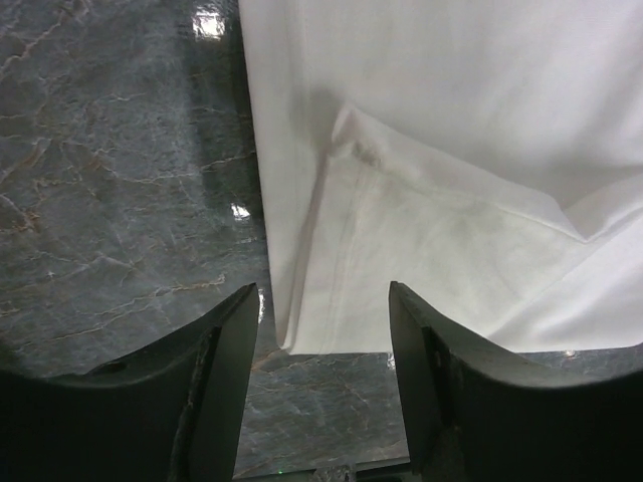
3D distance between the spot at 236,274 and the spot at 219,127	2.8 inches.
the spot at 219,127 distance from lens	5.8 inches.
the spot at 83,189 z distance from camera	6.1 inches.
